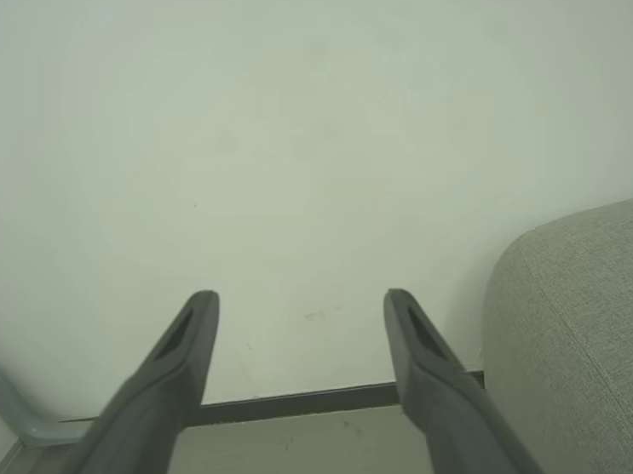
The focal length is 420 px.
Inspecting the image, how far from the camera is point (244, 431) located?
729 mm

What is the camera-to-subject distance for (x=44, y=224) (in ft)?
2.04

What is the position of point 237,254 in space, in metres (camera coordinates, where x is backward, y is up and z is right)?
(-0.604, -0.026, -0.113)

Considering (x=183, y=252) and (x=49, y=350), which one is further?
(x=49, y=350)

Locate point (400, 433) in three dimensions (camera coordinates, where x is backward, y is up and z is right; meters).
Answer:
(-0.634, -0.314, 0.136)

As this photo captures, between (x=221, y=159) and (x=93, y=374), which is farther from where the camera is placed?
(x=93, y=374)

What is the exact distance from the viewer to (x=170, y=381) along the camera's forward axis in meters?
0.08

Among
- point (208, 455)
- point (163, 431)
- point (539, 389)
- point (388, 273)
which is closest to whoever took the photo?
point (163, 431)

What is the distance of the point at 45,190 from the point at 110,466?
650 millimetres

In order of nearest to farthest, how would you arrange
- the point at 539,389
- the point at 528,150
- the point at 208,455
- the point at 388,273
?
the point at 539,389 → the point at 528,150 → the point at 388,273 → the point at 208,455

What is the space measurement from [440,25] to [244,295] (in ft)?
1.40

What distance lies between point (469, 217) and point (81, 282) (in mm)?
591

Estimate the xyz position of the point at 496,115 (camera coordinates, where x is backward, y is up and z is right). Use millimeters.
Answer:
(-483, 135, 201)

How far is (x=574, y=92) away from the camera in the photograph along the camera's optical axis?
1.515 feet

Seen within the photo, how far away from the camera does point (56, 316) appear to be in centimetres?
69.9

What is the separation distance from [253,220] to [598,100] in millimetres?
425

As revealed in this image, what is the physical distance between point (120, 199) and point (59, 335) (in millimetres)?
315

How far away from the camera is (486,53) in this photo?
46.1 cm

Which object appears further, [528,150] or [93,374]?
[93,374]

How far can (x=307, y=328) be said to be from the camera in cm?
64.6

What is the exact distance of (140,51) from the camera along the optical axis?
50.6 cm

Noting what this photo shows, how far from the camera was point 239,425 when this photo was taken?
2.439 feet

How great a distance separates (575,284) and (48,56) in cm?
62.3
